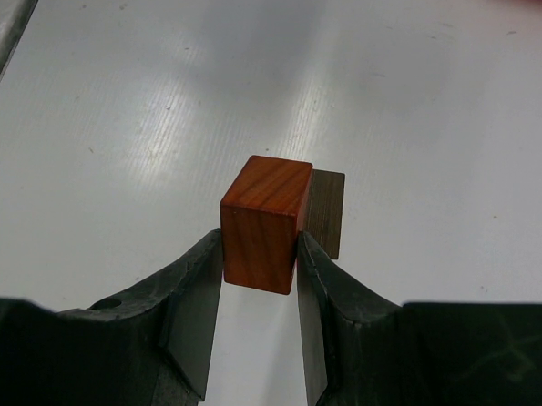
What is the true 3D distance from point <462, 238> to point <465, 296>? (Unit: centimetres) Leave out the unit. 6.3
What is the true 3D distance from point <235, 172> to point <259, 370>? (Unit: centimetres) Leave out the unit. 19.9
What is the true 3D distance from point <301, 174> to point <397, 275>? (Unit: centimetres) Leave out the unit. 27.5
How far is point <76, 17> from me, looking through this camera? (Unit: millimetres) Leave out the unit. 378
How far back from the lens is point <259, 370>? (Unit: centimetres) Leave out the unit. 35.2
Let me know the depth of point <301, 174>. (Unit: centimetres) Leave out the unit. 15.1
